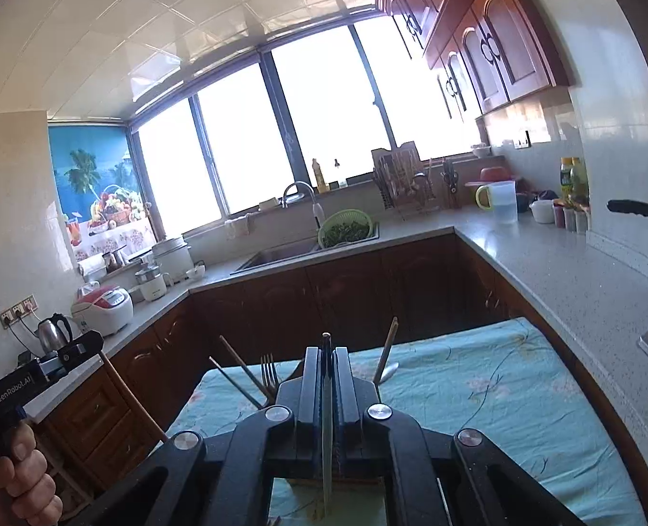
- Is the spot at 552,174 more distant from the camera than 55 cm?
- Yes.
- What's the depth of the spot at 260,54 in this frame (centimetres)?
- 153.8 cm or so.
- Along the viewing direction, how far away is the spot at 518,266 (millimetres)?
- Roughly 556 mm from the viewpoint.
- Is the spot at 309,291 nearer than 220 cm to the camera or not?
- Yes.
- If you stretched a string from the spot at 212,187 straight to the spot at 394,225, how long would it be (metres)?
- I get 1.257 m.
